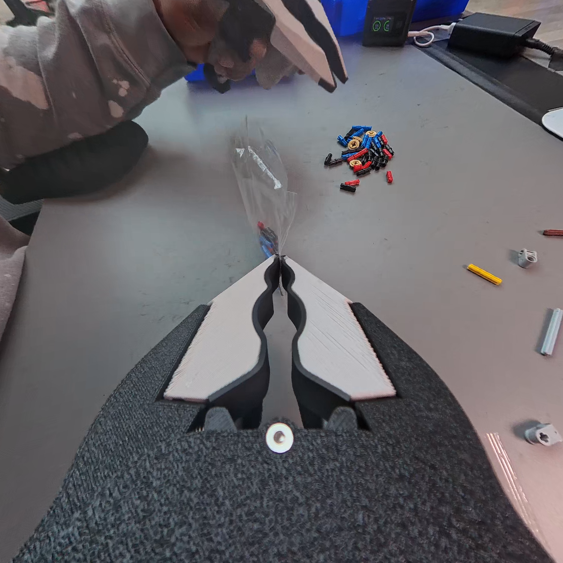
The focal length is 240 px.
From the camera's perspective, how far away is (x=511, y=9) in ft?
7.698

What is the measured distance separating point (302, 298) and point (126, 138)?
0.339 m

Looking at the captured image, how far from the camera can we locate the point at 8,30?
23.1 centimetres

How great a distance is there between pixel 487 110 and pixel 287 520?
17.84 inches

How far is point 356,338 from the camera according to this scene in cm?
8.1

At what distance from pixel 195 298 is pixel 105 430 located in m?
0.148

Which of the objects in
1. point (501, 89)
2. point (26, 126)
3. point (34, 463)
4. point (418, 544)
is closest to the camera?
point (418, 544)

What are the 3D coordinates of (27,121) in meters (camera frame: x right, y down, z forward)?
(-0.260, -0.164, 0.249)

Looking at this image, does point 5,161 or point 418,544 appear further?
point 5,161

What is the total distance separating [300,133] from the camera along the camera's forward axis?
31.2cm

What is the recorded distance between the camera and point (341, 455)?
0.049 metres

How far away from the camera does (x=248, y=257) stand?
217 mm

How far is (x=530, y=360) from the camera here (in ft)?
0.515

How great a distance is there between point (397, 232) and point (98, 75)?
337mm

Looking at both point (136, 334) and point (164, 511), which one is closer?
point (164, 511)

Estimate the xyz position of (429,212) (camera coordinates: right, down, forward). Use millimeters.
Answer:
(140, -66, 228)

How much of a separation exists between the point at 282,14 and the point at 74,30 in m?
0.199

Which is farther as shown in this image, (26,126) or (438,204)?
(26,126)

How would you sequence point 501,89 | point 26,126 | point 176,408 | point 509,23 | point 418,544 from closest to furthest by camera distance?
1. point 418,544
2. point 176,408
3. point 26,126
4. point 501,89
5. point 509,23

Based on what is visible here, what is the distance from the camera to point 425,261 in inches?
7.92

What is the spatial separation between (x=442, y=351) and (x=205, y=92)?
1.563ft

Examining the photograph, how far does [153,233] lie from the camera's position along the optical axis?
0.789 feet

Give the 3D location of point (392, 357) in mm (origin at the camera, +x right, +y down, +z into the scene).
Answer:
(34, 23, 74)
